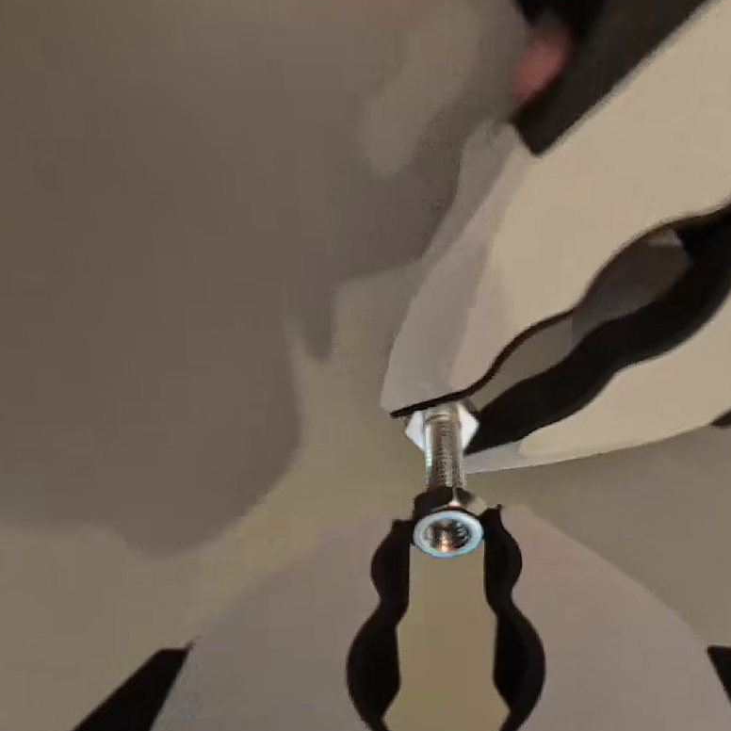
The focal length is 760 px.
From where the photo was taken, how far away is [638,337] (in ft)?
0.487

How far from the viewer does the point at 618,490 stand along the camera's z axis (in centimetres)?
26.4

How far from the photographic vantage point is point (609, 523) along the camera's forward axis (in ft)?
0.872

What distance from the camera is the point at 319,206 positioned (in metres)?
0.230

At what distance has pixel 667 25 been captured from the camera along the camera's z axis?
0.118 m

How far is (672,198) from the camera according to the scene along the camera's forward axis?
12.9cm
